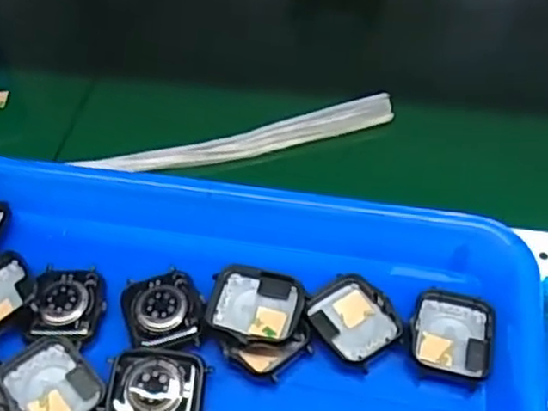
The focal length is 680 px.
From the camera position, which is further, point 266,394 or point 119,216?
point 119,216

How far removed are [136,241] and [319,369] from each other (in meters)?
0.136

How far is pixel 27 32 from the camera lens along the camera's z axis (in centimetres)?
208.4

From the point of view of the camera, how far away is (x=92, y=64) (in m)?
2.385

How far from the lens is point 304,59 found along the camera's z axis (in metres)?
1.127

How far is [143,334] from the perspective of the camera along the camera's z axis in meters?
0.328

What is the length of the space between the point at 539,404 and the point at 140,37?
2387mm

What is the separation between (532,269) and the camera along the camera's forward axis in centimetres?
32.8

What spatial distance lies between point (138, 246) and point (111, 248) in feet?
0.050

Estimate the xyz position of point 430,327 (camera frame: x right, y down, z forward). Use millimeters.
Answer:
(75, 59, 332)

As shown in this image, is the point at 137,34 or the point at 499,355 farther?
the point at 137,34

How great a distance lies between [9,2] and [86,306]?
189.1 cm

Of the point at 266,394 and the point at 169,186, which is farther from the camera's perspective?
the point at 169,186

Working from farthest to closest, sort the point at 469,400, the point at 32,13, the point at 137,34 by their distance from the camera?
the point at 137,34, the point at 32,13, the point at 469,400

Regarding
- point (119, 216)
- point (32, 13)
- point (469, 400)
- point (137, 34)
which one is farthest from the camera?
point (137, 34)

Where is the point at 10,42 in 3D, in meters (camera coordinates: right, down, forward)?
(-0.792, -0.491, 2.036)

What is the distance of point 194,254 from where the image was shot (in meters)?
0.399

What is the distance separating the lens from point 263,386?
31.5 centimetres

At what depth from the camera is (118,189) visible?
387mm

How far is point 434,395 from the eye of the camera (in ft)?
1.031

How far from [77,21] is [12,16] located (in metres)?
0.305

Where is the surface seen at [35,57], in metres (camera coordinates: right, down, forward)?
(-0.755, -0.470, 2.147)

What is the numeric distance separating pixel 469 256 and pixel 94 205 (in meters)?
0.204
